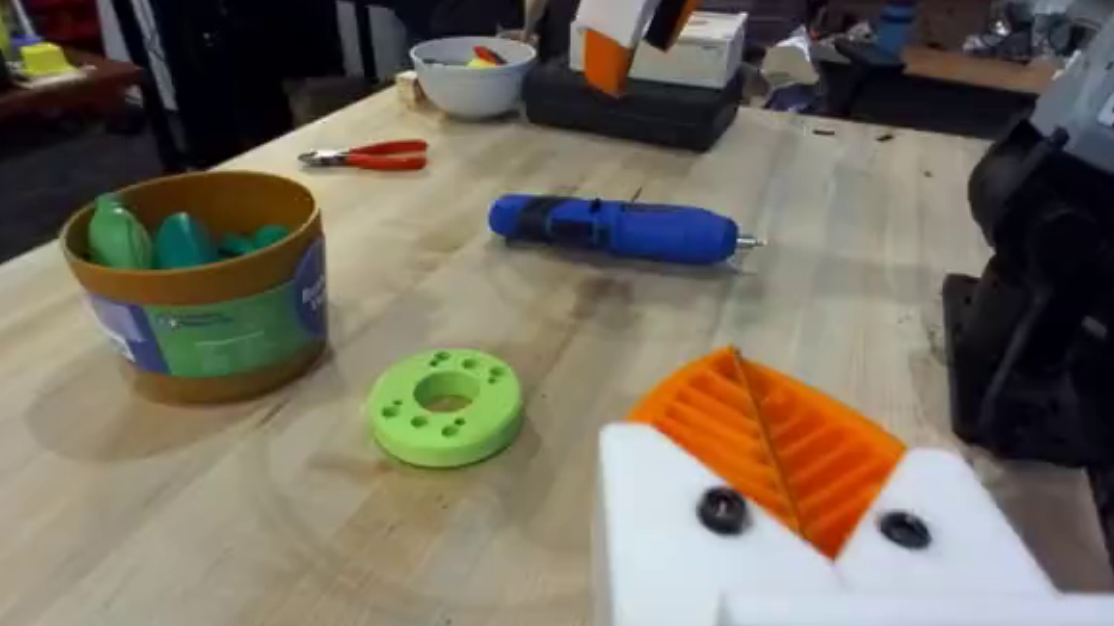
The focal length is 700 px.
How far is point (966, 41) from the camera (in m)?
1.76
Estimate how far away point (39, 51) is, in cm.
134.9
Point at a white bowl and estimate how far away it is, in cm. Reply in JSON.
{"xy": [471, 72], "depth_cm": 80.0}
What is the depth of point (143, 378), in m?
0.41
